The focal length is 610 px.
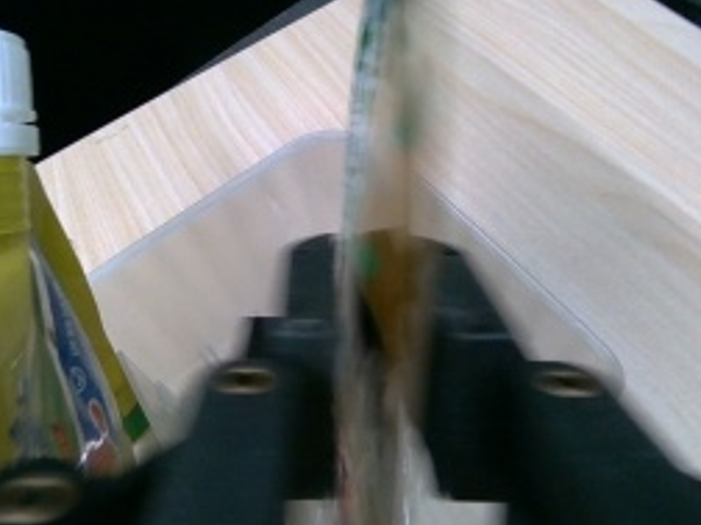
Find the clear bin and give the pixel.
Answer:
(196, 240)

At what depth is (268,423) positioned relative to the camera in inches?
2.51

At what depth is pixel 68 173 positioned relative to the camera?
33.7cm

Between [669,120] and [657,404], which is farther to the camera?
[669,120]

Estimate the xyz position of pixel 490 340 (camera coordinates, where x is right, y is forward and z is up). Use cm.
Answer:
(1.8, 7.9, -1.0)

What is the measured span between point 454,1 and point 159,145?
0.199m

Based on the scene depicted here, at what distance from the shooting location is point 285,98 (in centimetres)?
34.6

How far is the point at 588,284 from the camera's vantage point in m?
0.274

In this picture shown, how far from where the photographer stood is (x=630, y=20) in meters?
0.346

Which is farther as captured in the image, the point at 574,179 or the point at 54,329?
the point at 574,179

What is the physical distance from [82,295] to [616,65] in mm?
299

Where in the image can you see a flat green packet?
(371, 126)

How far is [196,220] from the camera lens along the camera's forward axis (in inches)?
7.93

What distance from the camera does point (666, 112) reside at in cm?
31.3

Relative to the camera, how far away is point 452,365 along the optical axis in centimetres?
7.9

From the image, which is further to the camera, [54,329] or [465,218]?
[465,218]

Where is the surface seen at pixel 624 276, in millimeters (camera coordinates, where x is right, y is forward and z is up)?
(120, 274, -6)

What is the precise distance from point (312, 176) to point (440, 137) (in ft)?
0.405

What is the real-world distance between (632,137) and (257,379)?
11.46 inches
